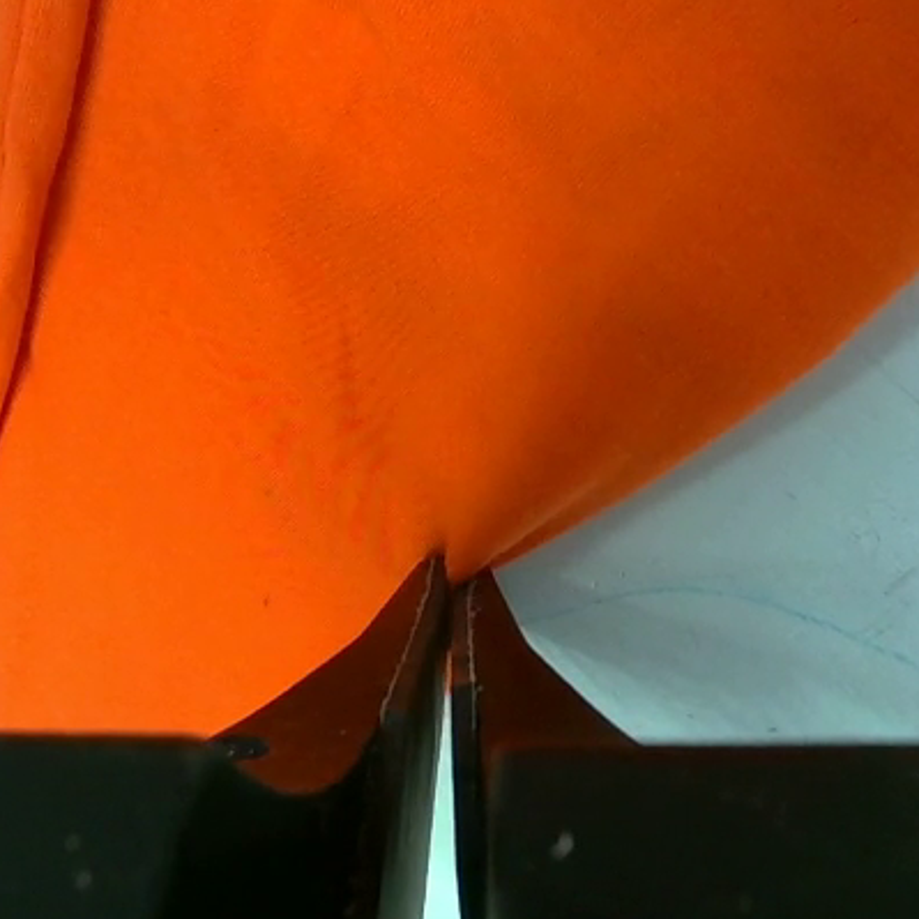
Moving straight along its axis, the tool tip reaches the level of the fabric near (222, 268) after 3.5 centimetres.
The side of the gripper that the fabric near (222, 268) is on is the left.
